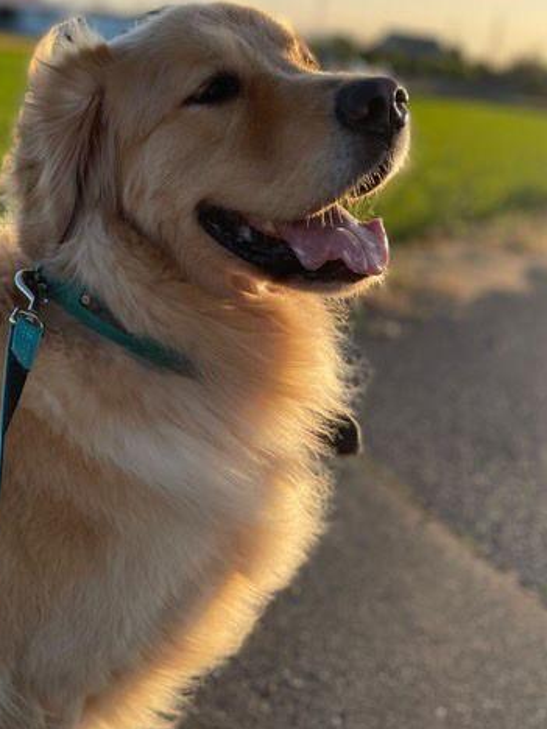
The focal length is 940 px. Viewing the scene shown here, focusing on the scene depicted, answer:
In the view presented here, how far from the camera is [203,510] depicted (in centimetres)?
210

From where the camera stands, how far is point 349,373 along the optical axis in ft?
8.60

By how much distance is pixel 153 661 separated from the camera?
212 centimetres

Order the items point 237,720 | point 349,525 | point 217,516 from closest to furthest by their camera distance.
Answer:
point 217,516
point 237,720
point 349,525

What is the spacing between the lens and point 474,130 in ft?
91.5

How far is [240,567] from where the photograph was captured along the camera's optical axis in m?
2.20

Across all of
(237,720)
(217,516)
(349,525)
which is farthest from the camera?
(349,525)

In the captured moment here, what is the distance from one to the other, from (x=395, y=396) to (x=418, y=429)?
1.46ft

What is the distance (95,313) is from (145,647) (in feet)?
2.41

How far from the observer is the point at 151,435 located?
6.81 feet

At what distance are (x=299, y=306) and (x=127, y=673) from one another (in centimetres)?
99

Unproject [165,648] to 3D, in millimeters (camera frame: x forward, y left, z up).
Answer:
(2118, 240, -628)

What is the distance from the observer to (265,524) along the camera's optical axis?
2.22m

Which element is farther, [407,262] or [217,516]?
[407,262]

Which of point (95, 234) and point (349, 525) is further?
point (349, 525)

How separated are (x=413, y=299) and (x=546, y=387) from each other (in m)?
1.67

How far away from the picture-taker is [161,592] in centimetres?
202

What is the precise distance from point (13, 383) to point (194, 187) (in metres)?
0.75

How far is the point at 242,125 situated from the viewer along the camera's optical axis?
7.58 feet

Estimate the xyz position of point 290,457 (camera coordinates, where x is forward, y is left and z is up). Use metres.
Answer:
(2.36, -0.04, -0.23)

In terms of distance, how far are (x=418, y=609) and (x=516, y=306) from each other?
17.4 ft

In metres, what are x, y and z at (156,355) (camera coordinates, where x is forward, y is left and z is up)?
(2.13, 0.27, 0.02)
